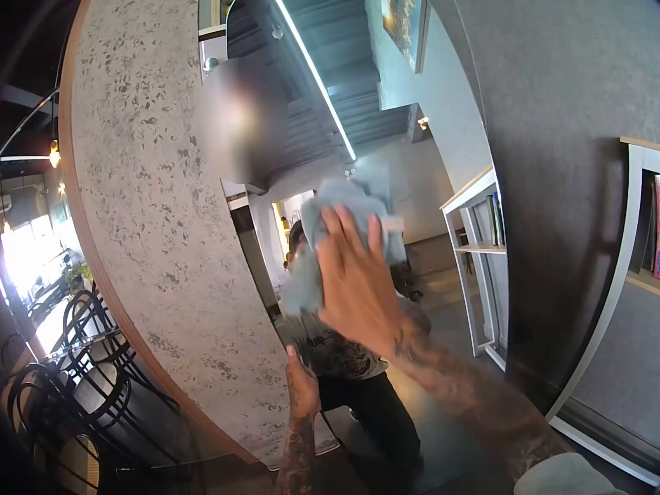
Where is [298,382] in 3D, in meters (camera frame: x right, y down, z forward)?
(-0.055, 0.216, 0.363)

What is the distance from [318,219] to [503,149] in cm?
66.4

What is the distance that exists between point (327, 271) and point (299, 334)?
551 mm

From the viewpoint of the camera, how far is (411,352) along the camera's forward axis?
26.3cm

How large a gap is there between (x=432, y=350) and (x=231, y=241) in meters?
0.395

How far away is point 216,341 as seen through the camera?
1.659 ft

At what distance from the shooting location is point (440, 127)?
139.5 cm

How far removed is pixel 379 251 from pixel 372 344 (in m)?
0.119

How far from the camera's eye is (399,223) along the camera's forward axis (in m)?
0.334

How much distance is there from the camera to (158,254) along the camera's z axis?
1.355 feet

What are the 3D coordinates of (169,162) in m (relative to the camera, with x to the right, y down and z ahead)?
(-0.300, -0.155, 0.381)

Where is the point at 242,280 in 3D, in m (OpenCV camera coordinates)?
(-0.182, 0.068, 0.498)

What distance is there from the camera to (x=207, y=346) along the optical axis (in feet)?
1.636

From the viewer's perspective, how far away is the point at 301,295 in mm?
289

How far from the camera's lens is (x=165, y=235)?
0.410 metres

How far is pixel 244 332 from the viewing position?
0.527 meters

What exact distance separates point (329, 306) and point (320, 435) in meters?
0.342
